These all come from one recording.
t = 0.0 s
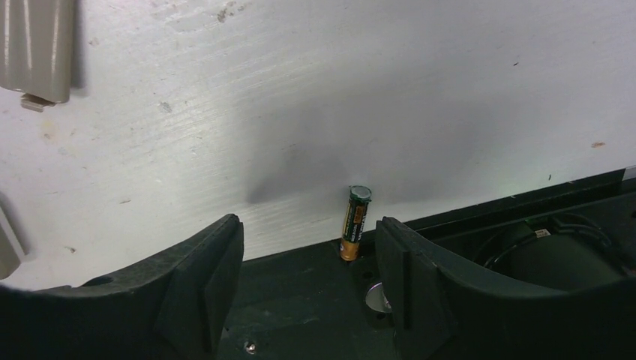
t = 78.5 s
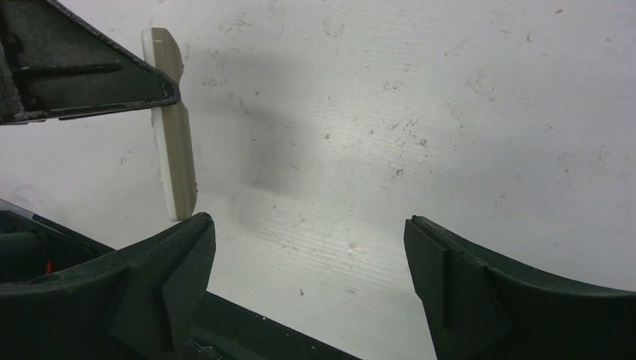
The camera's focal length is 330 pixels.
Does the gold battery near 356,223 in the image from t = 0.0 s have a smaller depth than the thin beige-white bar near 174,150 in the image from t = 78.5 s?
Yep
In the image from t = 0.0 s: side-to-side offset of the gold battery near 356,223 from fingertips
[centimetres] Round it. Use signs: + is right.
2
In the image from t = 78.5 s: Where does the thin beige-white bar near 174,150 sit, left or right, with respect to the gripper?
left
